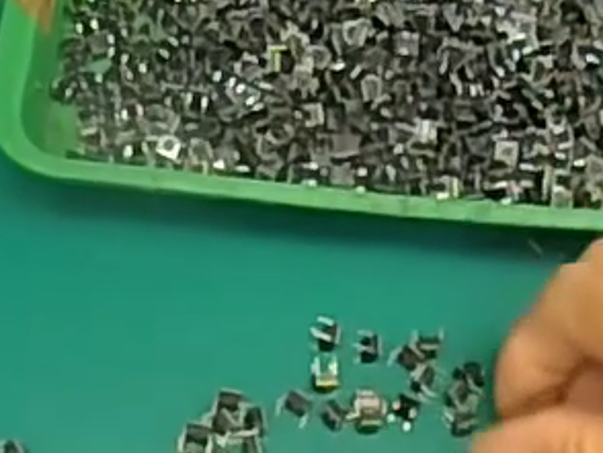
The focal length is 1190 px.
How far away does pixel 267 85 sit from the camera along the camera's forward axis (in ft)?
1.092

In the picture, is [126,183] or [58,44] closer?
[126,183]

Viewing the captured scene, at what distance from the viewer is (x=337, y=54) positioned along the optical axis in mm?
334

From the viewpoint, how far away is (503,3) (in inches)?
13.81

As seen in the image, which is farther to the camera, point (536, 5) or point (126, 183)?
point (536, 5)

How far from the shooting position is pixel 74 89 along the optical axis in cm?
33.8

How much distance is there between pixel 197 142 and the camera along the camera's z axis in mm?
328

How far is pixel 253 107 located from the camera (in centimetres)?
33.1

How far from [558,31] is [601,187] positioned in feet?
0.161

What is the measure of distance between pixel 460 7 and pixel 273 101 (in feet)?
0.203

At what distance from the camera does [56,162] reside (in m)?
0.312

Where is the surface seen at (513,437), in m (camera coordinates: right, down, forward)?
(0.049, 0.049, 0.286)

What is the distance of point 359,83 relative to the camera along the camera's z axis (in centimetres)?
32.8

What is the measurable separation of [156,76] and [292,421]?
0.346ft

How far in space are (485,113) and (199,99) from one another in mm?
79

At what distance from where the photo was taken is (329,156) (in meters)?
0.322

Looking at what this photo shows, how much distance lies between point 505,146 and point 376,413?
0.081m

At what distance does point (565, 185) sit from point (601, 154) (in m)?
0.018

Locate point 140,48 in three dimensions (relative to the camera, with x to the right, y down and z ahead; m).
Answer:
(-0.047, -0.052, 0.343)

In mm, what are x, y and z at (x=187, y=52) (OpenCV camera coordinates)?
(-33, -50, 341)
